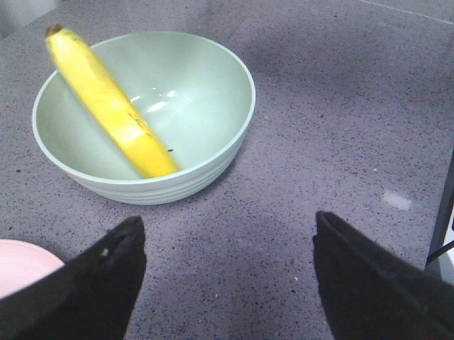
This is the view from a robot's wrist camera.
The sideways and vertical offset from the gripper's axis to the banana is 101 millimetres to the left and 10 millimetres up.
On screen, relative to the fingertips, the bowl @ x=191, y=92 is higher.
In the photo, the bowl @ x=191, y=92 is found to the left of the gripper.
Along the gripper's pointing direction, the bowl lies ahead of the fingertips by 311 millimetres.
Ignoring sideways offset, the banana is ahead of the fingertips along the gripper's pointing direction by 206 millimetres.
